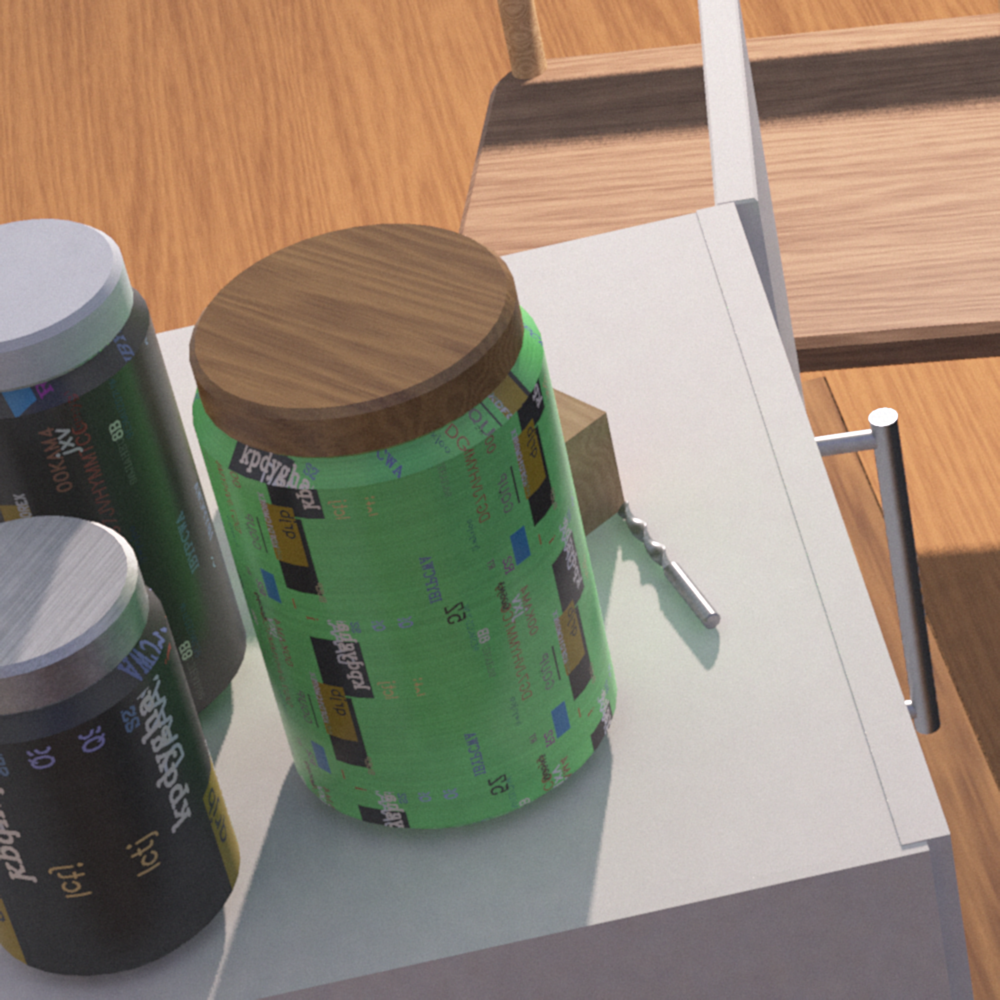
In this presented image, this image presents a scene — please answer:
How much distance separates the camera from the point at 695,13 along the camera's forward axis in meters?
3.570

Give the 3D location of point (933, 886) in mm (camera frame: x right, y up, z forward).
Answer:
(109, -97, 837)

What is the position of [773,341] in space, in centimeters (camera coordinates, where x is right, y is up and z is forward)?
(8.3, 4.8, 101.5)

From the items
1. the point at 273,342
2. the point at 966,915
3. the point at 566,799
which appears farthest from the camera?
the point at 966,915

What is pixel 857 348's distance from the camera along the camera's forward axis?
224.9 centimetres

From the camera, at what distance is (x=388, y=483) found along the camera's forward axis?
31.27 inches

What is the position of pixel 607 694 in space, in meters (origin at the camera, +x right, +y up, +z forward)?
(0.028, -0.051, 0.878)

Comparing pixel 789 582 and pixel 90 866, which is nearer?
pixel 90 866

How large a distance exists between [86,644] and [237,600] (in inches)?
6.90

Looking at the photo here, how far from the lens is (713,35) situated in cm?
117.0

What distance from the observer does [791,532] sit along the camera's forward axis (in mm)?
940

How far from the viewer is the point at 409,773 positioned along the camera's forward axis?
85.0 cm

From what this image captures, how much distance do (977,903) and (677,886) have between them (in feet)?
2.498

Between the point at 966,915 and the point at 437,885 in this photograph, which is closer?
the point at 437,885

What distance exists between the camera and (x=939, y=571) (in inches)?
108.54

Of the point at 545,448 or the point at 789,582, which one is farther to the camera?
the point at 789,582

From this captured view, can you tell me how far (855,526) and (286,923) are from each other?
0.996 metres

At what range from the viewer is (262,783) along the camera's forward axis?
35.32 inches

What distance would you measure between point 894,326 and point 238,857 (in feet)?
4.714

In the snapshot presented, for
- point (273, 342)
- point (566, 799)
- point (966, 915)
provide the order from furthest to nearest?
point (966, 915)
point (566, 799)
point (273, 342)

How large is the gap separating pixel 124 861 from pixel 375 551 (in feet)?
0.328

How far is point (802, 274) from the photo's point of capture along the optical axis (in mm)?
2315

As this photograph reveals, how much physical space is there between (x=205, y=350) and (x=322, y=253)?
4.5 centimetres
